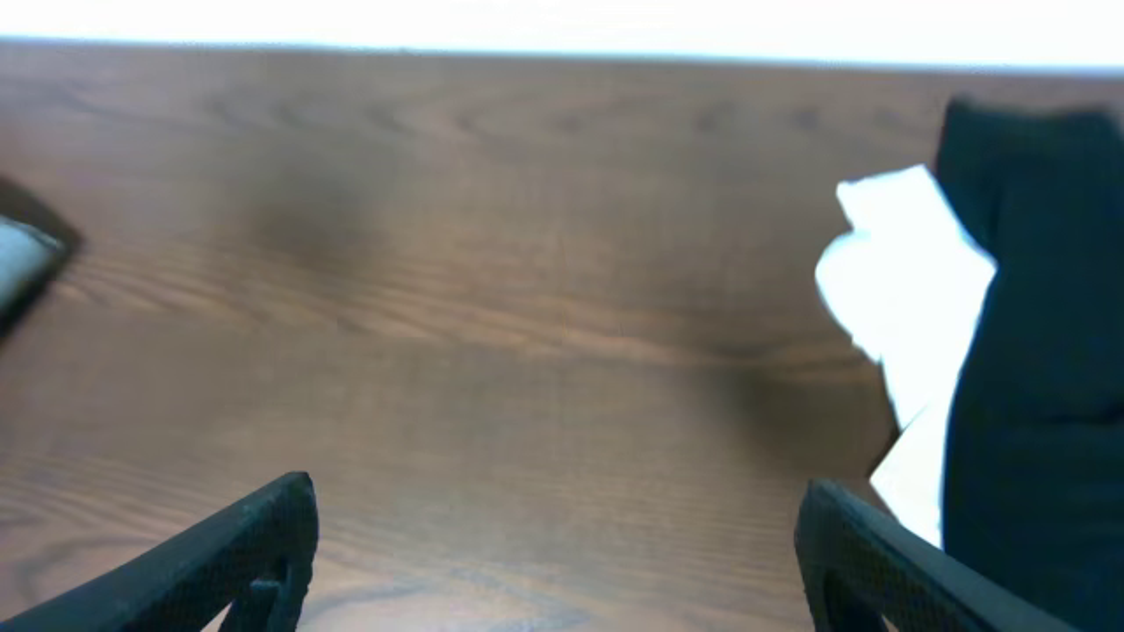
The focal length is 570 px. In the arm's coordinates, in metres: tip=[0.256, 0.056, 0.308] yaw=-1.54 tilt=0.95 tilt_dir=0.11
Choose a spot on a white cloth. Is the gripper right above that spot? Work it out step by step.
White cloth: pixel (903, 271)
Spot straight below the gripper: (613, 607)
Offset right in the picture ≈ 0.234 m
Offset up in the picture ≈ 0.229 m
Picture right, in the arm's axes = (cos(yaw), sin(yaw)) = (cos(-1.54), sin(-1.54)) = (0.031, -1.000)
Picture up, in the arm's axes = (-sin(yaw), cos(yaw)) = (1.000, 0.031)
Move = offset right × picture right + offset up × picture up = 0.234 × (0.031, -1.000) + 0.229 × (1.000, 0.031) = (0.236, -0.227) m
Target = tip + move = (0.256, 0.056) + (0.236, -0.227) = (0.492, -0.171) m
Length of the move = √(0.236² + (-0.227)²) = 0.327 m
Lined up (within 0.02 m)? 0.327 ≥ 0.02, so no
